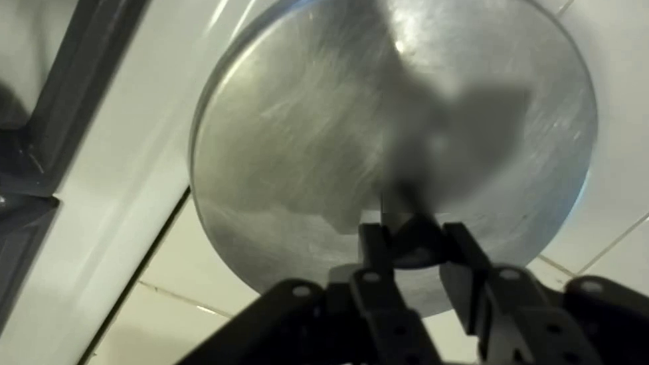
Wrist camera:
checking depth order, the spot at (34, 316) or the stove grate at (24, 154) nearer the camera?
the stove grate at (24, 154)
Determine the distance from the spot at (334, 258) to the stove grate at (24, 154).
about 134 mm
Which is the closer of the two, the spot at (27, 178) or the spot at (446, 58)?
the spot at (446, 58)
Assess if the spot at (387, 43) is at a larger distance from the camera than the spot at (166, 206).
no
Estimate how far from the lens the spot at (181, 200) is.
about 225 mm
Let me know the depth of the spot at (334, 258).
about 194 mm
